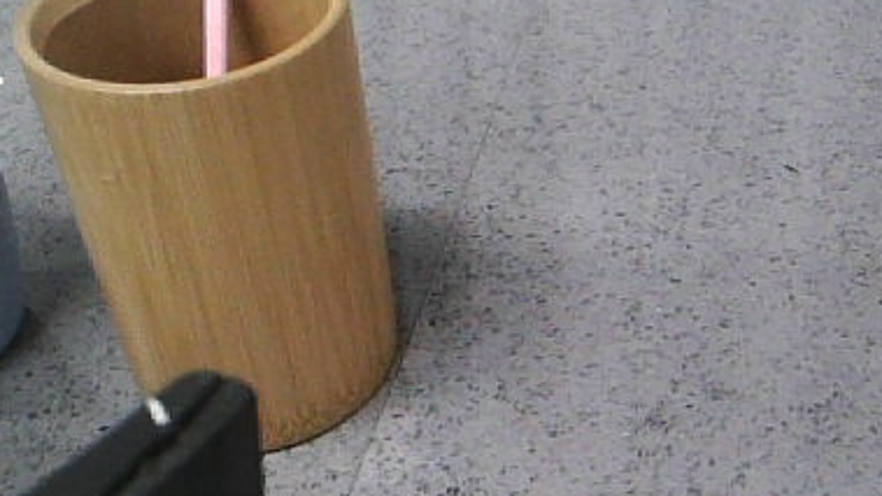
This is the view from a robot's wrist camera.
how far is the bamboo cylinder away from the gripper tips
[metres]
0.192 m.
